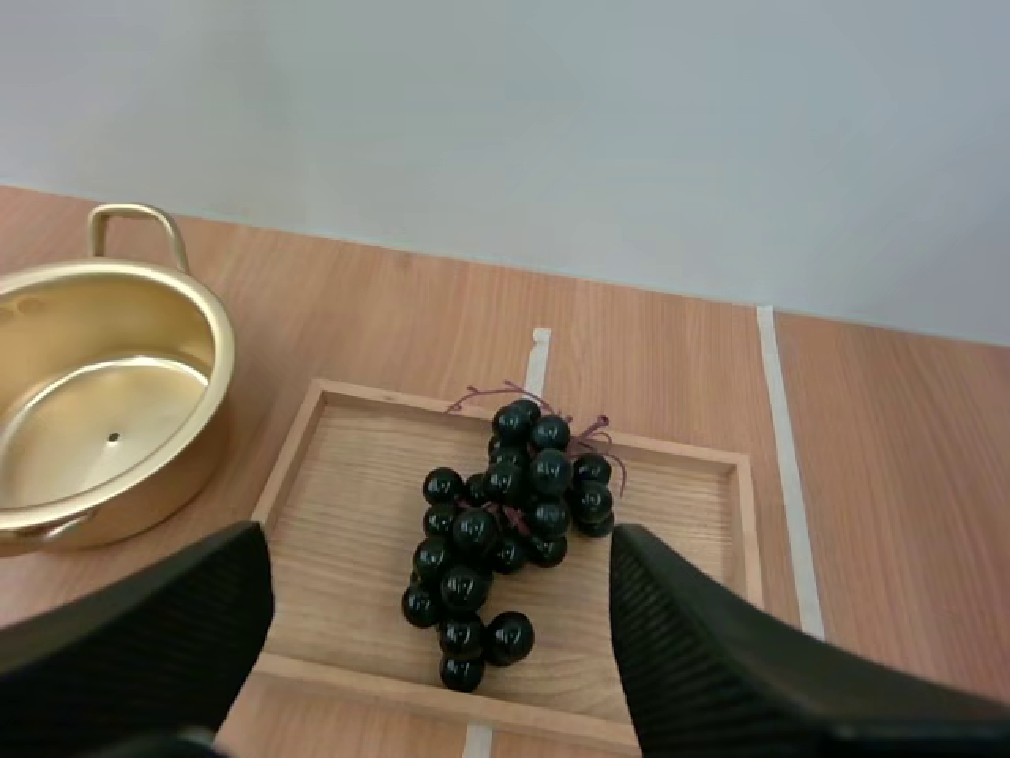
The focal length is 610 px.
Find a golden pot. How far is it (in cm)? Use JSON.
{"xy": [117, 348], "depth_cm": 36.5}
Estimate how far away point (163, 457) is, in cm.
27.1
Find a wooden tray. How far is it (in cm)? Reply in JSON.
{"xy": [341, 506], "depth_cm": 33.0}
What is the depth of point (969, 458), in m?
0.387
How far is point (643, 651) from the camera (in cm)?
9.5
